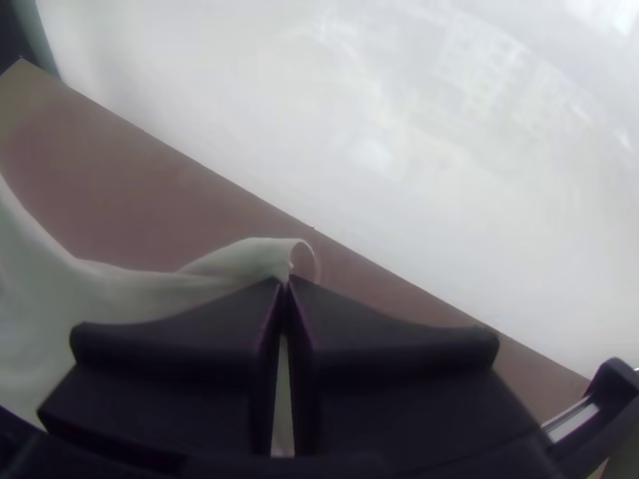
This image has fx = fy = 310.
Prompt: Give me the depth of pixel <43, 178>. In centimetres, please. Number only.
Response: 21.4

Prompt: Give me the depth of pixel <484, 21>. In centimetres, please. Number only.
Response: 18.7

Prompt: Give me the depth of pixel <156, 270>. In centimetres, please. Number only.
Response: 20.1

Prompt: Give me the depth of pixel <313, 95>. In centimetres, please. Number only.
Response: 30.9

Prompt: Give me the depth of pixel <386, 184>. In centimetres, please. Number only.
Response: 32.9

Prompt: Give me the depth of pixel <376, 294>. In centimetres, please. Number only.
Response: 21.6

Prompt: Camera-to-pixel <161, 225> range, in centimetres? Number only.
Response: 21.5

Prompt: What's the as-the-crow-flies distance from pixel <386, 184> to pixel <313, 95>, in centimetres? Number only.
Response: 12.7

